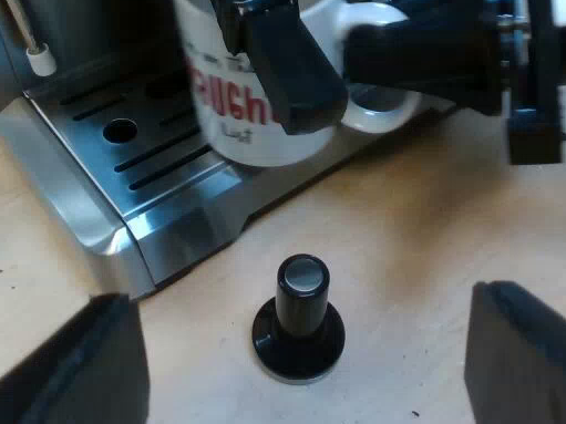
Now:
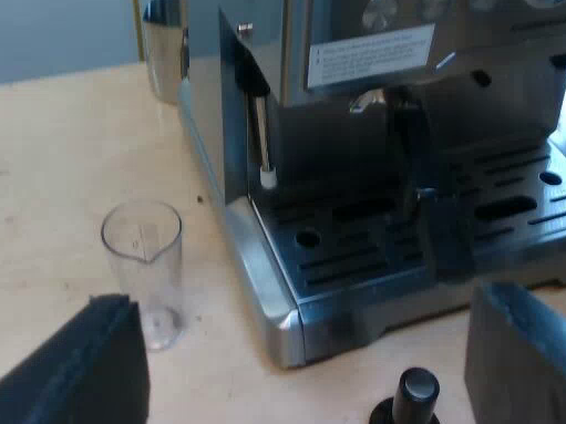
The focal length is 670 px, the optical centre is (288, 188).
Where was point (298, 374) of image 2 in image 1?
[153, 303]
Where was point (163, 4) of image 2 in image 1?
out of view
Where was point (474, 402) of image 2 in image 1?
on the gripper
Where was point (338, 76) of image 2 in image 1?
out of view
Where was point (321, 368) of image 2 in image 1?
[179, 288]
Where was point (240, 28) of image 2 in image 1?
out of view
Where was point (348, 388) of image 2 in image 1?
[218, 302]
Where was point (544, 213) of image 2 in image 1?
hidden
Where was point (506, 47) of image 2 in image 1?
out of view
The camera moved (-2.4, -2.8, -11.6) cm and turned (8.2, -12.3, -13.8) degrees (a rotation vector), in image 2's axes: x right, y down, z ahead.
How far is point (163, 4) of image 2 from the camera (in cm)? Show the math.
Same point in image 1: out of view, so can't triangulate
Depth by eye ~ 67.1 cm
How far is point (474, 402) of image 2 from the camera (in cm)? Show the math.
Same point in image 1: it moves with the camera, so can't triangulate
Depth by eye ~ 11.7 cm
